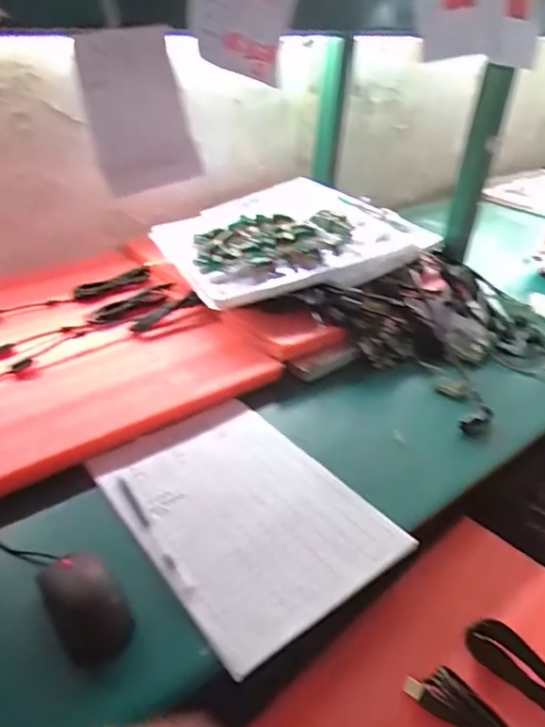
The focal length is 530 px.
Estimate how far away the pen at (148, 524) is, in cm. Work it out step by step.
Opposite edges: (118, 478), (174, 570)
Physical span across the view ~ 10.8 cm
Span in the image = sqrt((174 - 118)**2 + (570 - 478)**2) = 108 px
Depth = focal length * physical span / span in the image = 530 * 10.8 / 108 = 53.0 cm
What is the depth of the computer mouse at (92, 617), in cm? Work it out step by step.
Opposite edges: (62, 557), (113, 659)
Physical span across the view ~ 9.5 cm
Span in the image = sqrt((113 - 62)**2 + (659 - 557)**2) = 114 px
Depth = focal length * physical span / span in the image = 530 * 9.5 / 114 = 44.2 cm
